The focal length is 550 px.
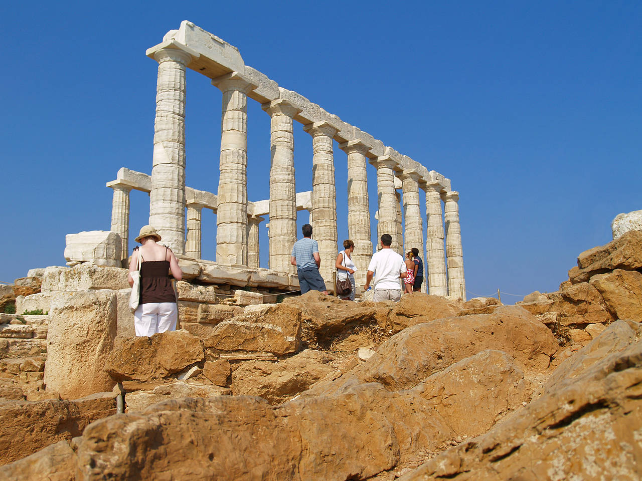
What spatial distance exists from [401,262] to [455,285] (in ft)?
73.4

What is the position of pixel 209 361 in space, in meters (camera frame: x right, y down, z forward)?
(-1.06, 1.15, 5.18)

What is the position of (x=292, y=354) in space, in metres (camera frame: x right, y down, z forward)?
(-0.29, 1.17, 5.61)

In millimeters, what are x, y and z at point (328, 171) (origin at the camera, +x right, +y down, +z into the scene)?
(285, -2704, 21375)

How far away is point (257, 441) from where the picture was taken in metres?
2.60

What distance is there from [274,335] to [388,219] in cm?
1978

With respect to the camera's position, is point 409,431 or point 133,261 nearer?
point 409,431

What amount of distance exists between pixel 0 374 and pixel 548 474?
21.8ft

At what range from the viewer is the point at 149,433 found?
225 cm

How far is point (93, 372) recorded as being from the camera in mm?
5652

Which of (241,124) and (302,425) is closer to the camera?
(302,425)

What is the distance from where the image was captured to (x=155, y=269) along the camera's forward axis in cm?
614

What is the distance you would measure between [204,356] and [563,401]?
3.83 m

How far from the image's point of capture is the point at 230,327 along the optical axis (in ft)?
17.8

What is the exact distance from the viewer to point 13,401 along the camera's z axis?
4414mm

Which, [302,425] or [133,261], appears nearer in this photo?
[302,425]

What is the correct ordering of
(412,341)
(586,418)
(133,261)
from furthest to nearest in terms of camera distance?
1. (133,261)
2. (412,341)
3. (586,418)

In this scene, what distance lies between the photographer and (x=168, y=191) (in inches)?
598

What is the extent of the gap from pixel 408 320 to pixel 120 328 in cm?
338

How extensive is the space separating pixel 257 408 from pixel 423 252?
2694 cm

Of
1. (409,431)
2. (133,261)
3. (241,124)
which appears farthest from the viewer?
(241,124)

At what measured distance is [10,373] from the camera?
656 cm

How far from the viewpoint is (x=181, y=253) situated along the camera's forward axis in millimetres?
14867
